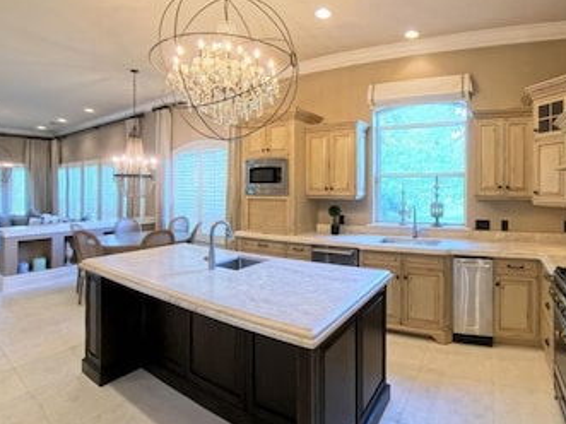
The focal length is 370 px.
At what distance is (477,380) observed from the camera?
2630 mm

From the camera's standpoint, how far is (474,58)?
357 cm

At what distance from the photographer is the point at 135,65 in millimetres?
5583

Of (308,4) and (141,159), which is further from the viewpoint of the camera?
(141,159)

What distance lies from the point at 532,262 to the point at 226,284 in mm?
2566

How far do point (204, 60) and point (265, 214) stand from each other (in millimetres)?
2392

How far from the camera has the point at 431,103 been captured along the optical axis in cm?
392

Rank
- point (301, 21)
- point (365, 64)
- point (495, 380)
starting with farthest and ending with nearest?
point (365, 64), point (301, 21), point (495, 380)

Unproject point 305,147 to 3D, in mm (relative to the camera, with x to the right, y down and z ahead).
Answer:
(355, -829, 4656)

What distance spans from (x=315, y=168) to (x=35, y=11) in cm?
310

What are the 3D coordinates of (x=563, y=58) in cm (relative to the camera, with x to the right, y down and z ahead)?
(285, -156, 306)

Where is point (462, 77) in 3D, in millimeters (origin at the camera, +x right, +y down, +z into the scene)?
(1990, -1483, 3586)

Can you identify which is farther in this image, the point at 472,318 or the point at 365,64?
the point at 365,64

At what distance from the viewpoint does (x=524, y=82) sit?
3.29 m

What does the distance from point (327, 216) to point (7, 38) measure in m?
4.12

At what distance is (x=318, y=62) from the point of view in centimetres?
473

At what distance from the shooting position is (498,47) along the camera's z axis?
3.40 meters

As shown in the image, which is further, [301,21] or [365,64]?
[365,64]

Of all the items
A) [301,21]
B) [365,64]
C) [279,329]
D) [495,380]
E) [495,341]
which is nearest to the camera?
[279,329]

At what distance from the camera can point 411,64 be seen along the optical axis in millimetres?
3995

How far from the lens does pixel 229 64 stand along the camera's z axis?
9.12 ft

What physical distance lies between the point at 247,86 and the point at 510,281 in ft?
9.19

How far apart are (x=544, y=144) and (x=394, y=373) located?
95.4 inches
